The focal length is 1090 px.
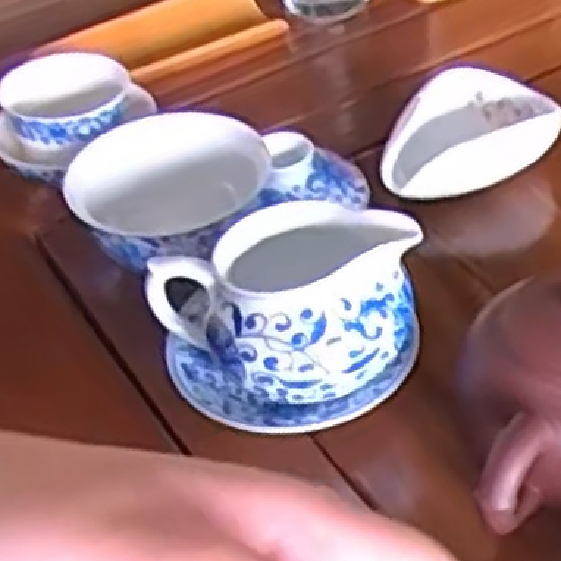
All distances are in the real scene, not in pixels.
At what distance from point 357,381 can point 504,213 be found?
0.174 m

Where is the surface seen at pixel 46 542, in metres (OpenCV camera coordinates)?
(-0.051, 0.057, 0.237)

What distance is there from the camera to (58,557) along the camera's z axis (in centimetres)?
23.5

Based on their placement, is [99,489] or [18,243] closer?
[99,489]

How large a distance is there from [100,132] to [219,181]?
6.4 centimetres

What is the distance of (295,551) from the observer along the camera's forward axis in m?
0.250

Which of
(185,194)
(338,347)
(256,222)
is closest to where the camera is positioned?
(338,347)

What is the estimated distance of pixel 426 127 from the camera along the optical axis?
1.883 feet

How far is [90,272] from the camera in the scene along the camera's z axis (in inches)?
22.29

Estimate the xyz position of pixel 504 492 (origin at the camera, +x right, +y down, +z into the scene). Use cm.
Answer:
(7.3, 7.0, 35.2)

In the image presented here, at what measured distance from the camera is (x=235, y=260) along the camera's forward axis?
43.5 cm

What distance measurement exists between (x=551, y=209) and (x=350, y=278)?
19.4 centimetres

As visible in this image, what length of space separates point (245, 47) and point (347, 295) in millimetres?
311

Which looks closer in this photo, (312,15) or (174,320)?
(174,320)

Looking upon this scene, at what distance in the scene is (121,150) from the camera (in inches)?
21.15

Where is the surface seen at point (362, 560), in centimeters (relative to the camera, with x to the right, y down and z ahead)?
(1.9, 6.5, 25.2)

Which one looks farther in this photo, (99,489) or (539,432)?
(539,432)

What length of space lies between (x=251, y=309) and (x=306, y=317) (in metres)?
0.021

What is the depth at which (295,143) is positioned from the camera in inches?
21.76

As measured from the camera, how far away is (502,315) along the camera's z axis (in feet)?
1.353

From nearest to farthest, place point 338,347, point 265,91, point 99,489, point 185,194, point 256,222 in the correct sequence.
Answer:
point 99,489 → point 338,347 → point 256,222 → point 185,194 → point 265,91

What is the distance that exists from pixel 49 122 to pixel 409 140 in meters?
0.182

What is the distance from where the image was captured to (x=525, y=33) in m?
0.685
